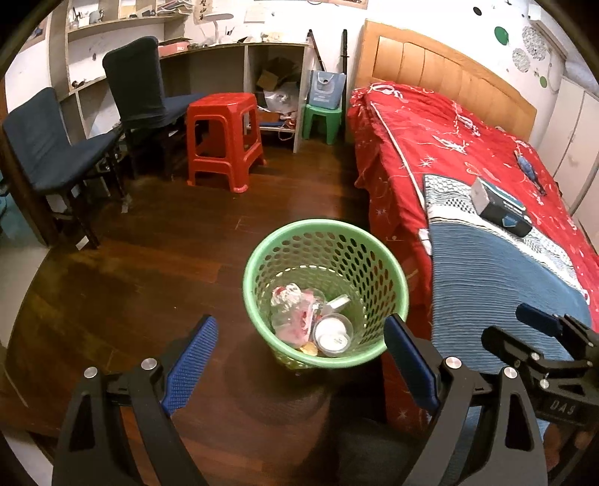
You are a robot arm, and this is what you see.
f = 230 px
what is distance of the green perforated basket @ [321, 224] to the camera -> Roughly 0.427 m.
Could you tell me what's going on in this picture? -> A gripper is held over a bedroom with a dark wooden floor, where a green basket with some trash in it stands near a bed, with chairs, stools and a desk further back.
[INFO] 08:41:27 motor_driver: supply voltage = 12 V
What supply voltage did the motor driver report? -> 12 V
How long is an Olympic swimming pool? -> 50 metres
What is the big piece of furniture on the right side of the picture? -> Bed
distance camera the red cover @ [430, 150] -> Roughly 0.549 m.
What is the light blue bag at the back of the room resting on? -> The light blue bag is on a small green stool.
